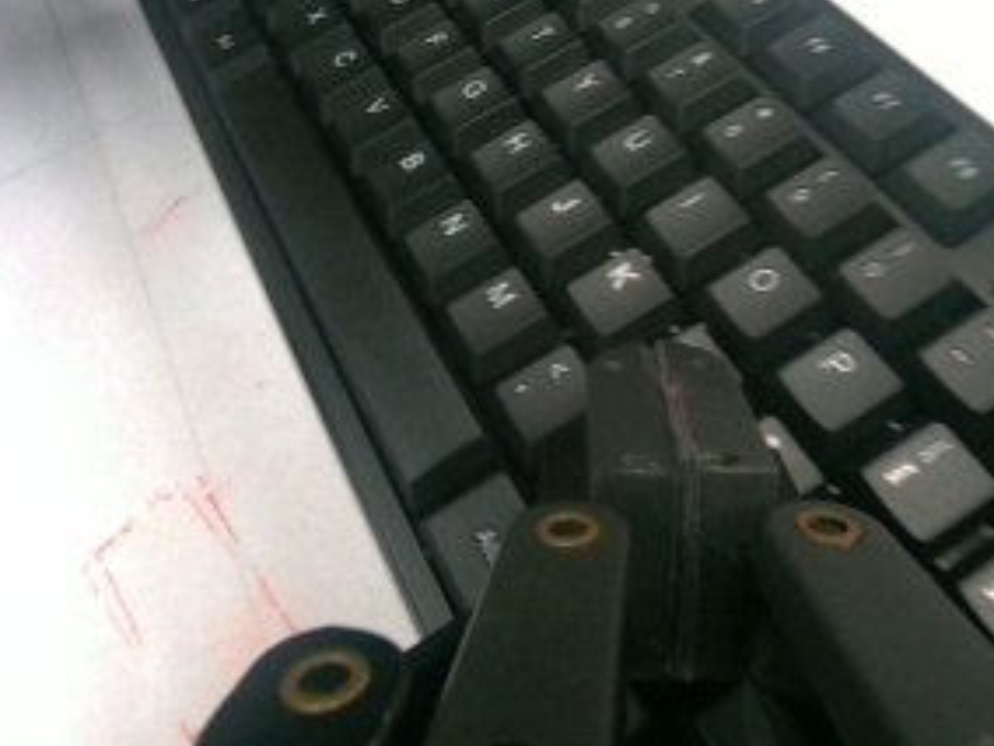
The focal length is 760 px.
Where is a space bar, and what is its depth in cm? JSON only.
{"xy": [418, 415], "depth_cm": 12.4}
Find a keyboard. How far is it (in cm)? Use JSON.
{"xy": [572, 148], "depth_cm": 14.6}
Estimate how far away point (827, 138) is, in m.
0.140
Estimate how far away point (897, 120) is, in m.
0.133
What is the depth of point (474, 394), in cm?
12.9
